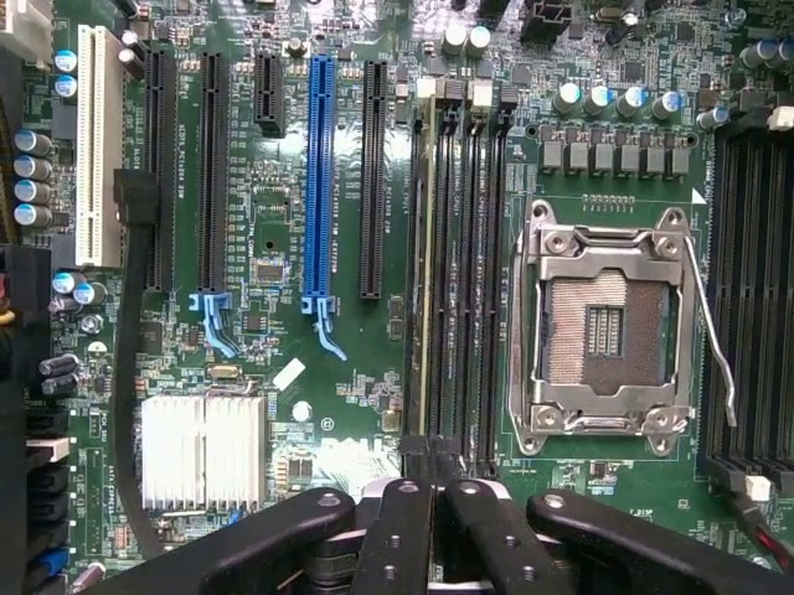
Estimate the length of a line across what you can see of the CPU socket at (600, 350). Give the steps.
Actual size ≈ 8.3 cm
Edge pixels: (597, 433), (606, 228)
Size in the image = √((606 - 597)² + (433 - 228)²) = 205 px
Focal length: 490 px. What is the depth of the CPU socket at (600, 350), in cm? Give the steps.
Distance from the camera = focal length · actual size / size in the image = 490 · 8.3 / 205 = 19.8 cm
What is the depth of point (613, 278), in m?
0.197
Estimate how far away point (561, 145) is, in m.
0.192
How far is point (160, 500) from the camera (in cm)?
18.7
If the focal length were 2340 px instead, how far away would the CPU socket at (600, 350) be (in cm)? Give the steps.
Distance from the camera = focal length · actual size / size in the image = 2340 · 8.3 / 205 = 94.7 cm
